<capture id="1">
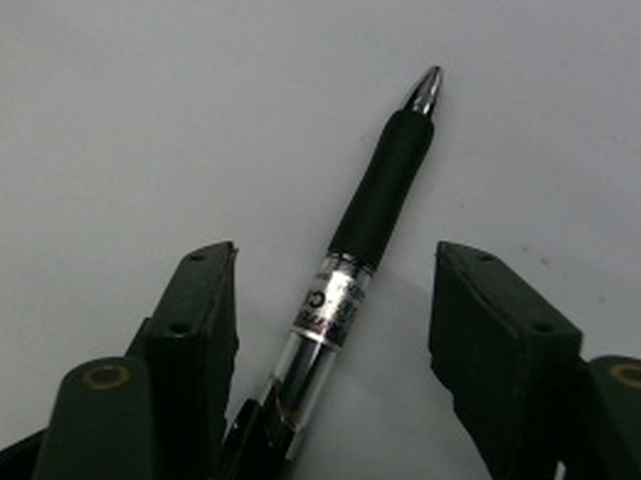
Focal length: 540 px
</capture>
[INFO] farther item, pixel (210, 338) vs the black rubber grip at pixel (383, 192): the black rubber grip at pixel (383, 192)
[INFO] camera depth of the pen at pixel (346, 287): 11.8 cm
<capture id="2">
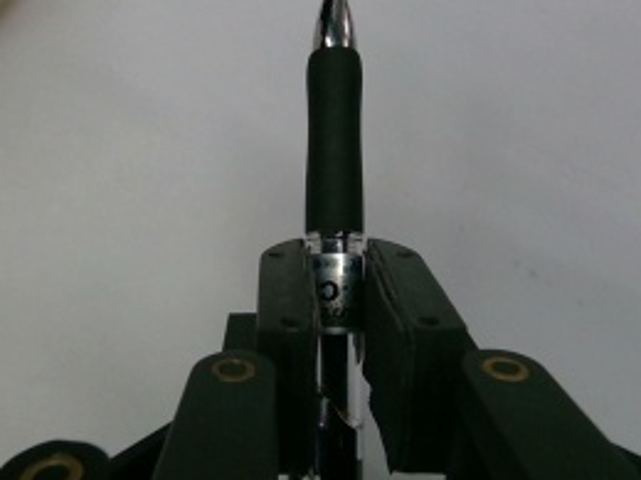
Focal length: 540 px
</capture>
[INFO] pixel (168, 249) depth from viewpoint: 16.0 cm
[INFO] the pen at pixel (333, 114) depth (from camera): 9.9 cm
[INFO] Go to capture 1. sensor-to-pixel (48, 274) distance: 12.5 cm
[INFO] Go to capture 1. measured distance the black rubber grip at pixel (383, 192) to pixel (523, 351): 6.1 cm
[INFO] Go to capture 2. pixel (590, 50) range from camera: 18.2 cm
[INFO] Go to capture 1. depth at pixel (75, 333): 12.1 cm
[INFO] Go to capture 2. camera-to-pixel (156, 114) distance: 17.8 cm
